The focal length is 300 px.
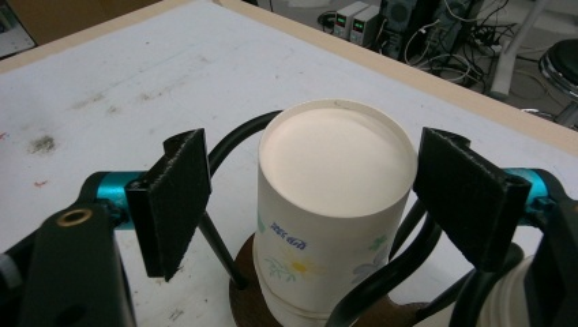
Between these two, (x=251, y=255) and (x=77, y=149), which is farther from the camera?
(x=77, y=149)

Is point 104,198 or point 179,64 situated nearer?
point 104,198

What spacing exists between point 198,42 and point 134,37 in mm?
104

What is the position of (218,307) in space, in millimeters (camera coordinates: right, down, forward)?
(-48, 99, 203)

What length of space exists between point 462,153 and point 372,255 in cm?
5.0

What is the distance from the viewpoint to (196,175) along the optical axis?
3.69 inches

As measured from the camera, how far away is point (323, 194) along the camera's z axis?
0.283ft

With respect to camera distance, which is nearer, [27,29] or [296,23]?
[296,23]

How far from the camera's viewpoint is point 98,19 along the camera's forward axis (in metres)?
1.555

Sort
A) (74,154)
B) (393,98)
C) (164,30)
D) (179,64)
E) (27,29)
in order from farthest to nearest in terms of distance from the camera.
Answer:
(27,29) → (164,30) → (179,64) → (393,98) → (74,154)

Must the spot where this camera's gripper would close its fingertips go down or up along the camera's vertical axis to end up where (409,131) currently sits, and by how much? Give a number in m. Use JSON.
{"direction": "up", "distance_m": 0.040}

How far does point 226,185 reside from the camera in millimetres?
268

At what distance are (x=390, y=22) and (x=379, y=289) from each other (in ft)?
5.278

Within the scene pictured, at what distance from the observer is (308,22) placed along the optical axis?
1.966 m

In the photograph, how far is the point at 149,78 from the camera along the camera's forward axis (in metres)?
0.379

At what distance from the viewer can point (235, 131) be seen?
0.125m

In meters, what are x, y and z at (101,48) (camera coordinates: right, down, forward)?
(-0.272, -0.167, 0.427)

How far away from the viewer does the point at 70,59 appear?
41.0 centimetres

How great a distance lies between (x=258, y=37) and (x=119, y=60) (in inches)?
7.77

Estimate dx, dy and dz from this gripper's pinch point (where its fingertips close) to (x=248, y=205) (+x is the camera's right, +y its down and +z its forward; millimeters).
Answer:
(-43, 30, 143)

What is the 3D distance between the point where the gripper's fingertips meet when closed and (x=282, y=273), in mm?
42

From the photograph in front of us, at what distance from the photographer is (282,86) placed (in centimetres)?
36.3

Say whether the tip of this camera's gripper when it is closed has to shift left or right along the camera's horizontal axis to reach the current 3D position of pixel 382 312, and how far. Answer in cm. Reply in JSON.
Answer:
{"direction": "right", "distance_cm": 5.2}

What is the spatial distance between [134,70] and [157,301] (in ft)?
1.016

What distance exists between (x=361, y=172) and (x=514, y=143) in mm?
292

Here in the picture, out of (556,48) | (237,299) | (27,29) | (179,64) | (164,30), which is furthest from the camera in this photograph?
(27,29)

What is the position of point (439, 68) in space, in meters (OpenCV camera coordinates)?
(0.768, -0.480, 1.500)
